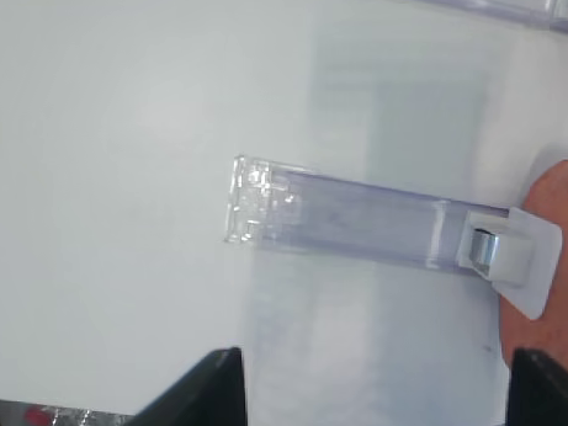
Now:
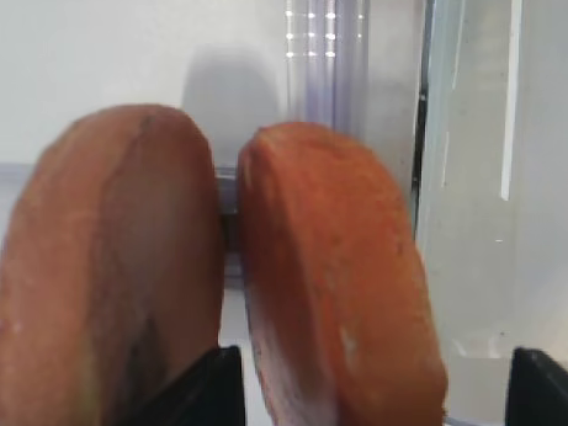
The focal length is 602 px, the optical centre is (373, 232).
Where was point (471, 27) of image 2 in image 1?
out of view
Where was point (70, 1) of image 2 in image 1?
[490, 105]
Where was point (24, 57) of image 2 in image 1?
[453, 131]
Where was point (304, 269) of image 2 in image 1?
out of view
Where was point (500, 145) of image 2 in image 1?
out of view
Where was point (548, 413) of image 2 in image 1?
on the gripper
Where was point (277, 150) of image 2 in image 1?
out of view
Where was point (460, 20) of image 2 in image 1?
out of view
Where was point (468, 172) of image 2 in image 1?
out of view
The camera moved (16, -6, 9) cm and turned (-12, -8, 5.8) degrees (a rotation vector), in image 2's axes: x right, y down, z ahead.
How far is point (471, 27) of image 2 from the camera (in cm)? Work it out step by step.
Same point in image 1: out of view, so can't triangulate
Depth by eye ≈ 16.2 cm
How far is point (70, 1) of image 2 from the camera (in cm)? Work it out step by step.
Same point in image 1: (490, 105)
Lens distortion: small
Without the rotation = (490, 105) rotated by (12, 8, -5.8) degrees = (571, -60)
Parallax in x = 571 - 70 = 501 px
Pixels from centre = 571 - 373 = 198 px
Depth = (focal length × move right - pixels from centre × move ahead) / parallax = (602 × 16 - 198 × 9) / 501 = (9632 - 1782) / 501 = 7850 / 501 = 15.7 cm
